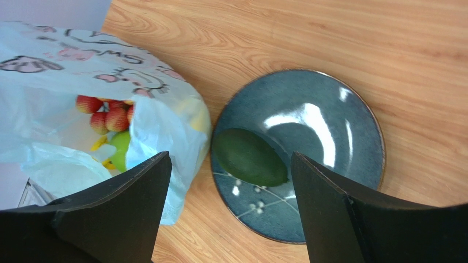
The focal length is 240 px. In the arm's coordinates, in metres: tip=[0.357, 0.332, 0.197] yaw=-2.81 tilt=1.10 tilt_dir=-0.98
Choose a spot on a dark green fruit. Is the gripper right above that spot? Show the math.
Dark green fruit: pixel (246, 155)
Going straight down, the gripper lands at: (295, 162)
Offset right in the image ≈ -0.043 m
Offset up in the image ≈ 0.008 m
Image right, in the arm's axes = (cos(yaw), sin(yaw)) = (cos(-2.81), sin(-2.81)) = (-0.946, -0.326)
Image up, in the arm's axes = (-sin(yaw), cos(yaw)) = (0.326, -0.946)
Move = offset right · image right + offset up · image up = -0.043 · (-0.946, -0.326) + 0.008 · (0.326, -0.946) = (0.043, 0.006) m
New position = tip + move = (0.357, 0.332) + (0.043, 0.006) = (0.400, 0.338) m
Distance to move = √(0.043² + 0.006²) = 0.043 m
Lined up (within 0.02 m)? 0.043 ≥ 0.02, so no
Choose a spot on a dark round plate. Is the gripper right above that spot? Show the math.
Dark round plate: pixel (296, 106)
Going straight down, the gripper lands at: (295, 162)
Offset right in the image ≈ 0.009 m
Offset up in the image ≈ 0.071 m
Image right, in the arm's axes = (cos(yaw), sin(yaw)) = (cos(-2.81), sin(-2.81)) = (-0.946, -0.326)
Image up, in the arm's axes = (-sin(yaw), cos(yaw)) = (0.326, -0.946)
Move = offset right · image right + offset up · image up = 0.009 · (-0.946, -0.326) + 0.071 · (0.326, -0.946) = (0.015, -0.070) m
New position = tip + move = (0.357, 0.332) + (0.015, -0.070) = (0.372, 0.262) m
Distance to move = √(0.015² + (-0.070)²) = 0.072 m
Lined up (within 0.02 m)? 0.072 ≥ 0.02, so no
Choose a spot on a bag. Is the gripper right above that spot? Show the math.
Bag: pixel (62, 63)
Going straight down, the gripper lands at: (295, 162)
Offset right in the image ≈ -0.201 m
Offset up in the image ≈ 0.107 m
Image right, in the arm's axes = (cos(yaw), sin(yaw)) = (cos(-2.81), sin(-2.81)) = (-0.946, -0.326)
Image up, in the arm's axes = (-sin(yaw), cos(yaw)) = (0.326, -0.946)
Move = offset right · image right + offset up · image up = -0.201 · (-0.946, -0.326) + 0.107 · (0.326, -0.946) = (0.225, -0.036) m
New position = tip + move = (0.357, 0.332) + (0.225, -0.036) = (0.582, 0.296) m
Distance to move = √(0.225² + (-0.036)²) = 0.228 m
Lined up (within 0.02 m)? 0.228 ≥ 0.02, so no
